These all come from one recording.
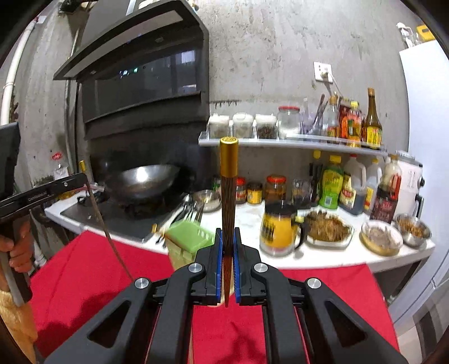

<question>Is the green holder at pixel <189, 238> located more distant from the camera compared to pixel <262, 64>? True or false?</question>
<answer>false</answer>
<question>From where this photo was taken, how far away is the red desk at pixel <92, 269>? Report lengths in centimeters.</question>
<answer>~35.2 cm</answer>
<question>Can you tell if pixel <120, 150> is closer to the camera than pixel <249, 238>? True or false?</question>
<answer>false</answer>
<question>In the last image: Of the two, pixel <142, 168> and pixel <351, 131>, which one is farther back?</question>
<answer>pixel <142, 168></answer>
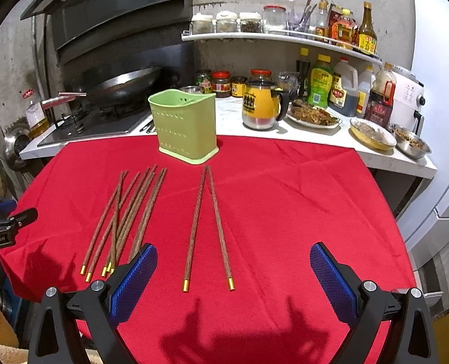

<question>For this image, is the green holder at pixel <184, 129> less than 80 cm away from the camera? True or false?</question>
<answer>true</answer>
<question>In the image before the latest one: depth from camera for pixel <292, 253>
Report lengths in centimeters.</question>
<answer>~45.2 cm</answer>
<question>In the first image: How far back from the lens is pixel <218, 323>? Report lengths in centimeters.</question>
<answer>~26.2 cm</answer>
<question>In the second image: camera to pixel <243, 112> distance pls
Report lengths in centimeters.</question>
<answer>~51.3 cm</answer>
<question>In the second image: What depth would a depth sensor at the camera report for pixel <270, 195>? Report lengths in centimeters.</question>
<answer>~32.6 cm</answer>
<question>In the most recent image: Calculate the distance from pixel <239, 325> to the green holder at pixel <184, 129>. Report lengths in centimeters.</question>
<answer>~33.8 cm</answer>
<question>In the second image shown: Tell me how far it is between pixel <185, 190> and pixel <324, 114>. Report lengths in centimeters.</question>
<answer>~53.4 cm</answer>
